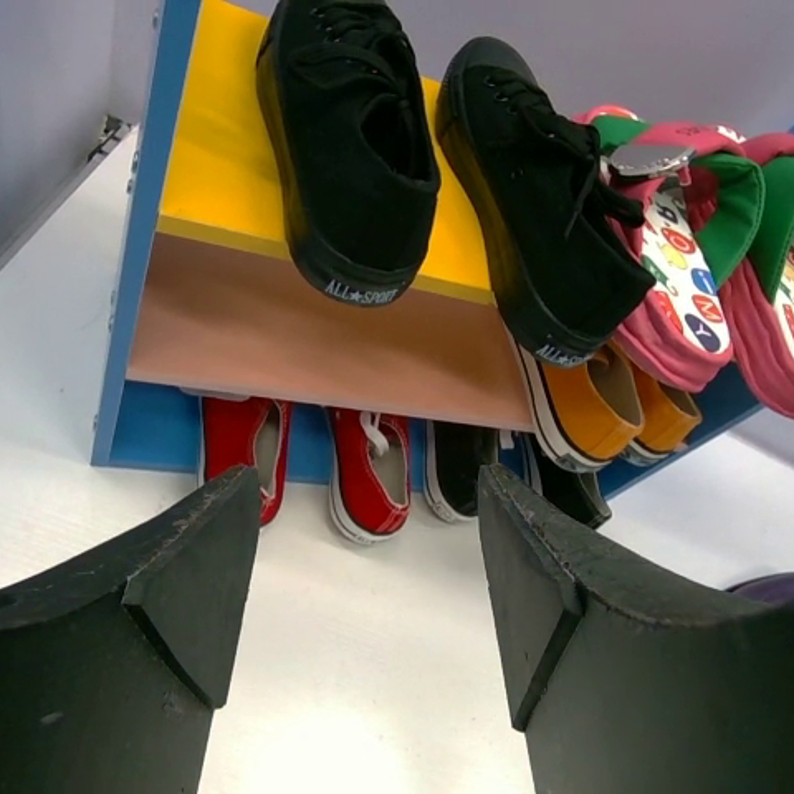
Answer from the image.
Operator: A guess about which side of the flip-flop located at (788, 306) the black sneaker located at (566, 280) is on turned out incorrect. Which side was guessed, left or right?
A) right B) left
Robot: A
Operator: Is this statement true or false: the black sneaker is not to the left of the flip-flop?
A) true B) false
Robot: B
